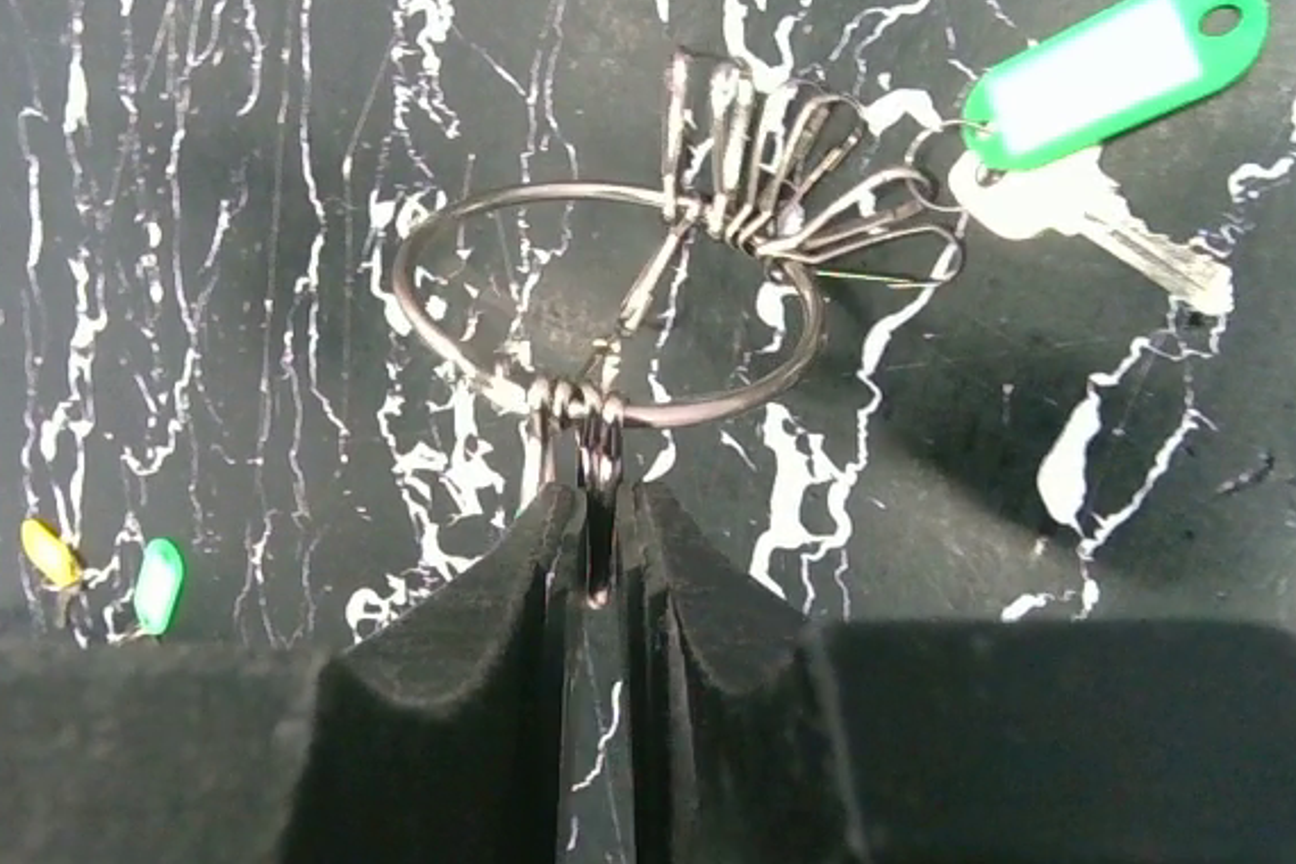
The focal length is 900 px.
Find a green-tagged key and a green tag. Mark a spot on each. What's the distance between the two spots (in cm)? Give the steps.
Green-tagged key: pixel (162, 567), depth ≈ 37.2 cm
Green tag: pixel (1149, 55), depth ≈ 15.2 cm
Gap in the image plane ≈ 31.3 cm
Depth gap = 37.2 - 15.2 = 22.0 cm
Distance = sqrt(gap in the image plane^2 + depth gap^2) = sqrt(31.3^2 + 22.0^2) = 38.3 cm
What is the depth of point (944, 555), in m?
0.190
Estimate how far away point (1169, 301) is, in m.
0.160
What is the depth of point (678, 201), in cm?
20.1
